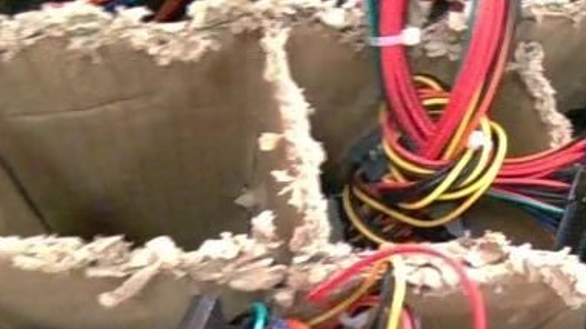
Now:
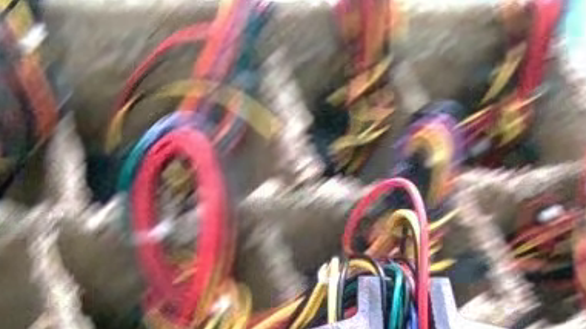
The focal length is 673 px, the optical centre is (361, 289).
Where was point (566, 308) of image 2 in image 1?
out of view
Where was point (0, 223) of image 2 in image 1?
[227, 11]
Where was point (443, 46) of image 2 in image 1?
out of view
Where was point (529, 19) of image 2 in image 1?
out of view
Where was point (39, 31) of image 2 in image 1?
out of view
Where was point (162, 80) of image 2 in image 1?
out of view
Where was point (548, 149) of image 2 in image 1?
out of view
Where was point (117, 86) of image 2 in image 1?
out of view
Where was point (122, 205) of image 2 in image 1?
out of view
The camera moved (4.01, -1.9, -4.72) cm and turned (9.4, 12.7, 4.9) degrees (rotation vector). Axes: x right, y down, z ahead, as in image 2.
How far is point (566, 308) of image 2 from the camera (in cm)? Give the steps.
Same point in image 1: out of view, so can't triangulate
Depth ≈ 31.8 cm
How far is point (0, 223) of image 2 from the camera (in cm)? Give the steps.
Same point in image 1: (227, 11)
Lens distortion: small
Corrected for the turn = (227, 11) rotated by (-9.4, -12.7, -4.9) degrees = (54, 137)
Shift in y = 137 - 223 = -86 px
Pixels from centre = 137 - 289 = -152 px
Depth = (focal length × move down - pixels from centre × move ahead) / shift = (673 × (-1.9) - (-152) × (-4.72)) / (-86) = (-1278.7 - 717.44) / (-86) = -1996.14 / (-86) = 23.2 cm
